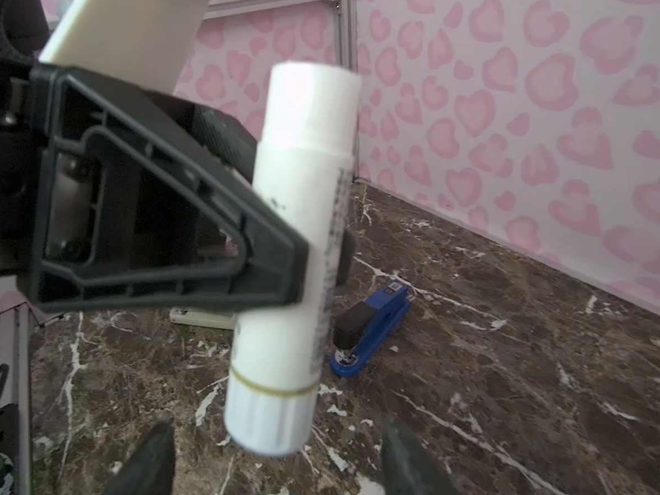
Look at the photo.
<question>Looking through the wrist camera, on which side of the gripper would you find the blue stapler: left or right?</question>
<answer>Right.</answer>
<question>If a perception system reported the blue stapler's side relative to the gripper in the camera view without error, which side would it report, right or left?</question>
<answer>Right.</answer>
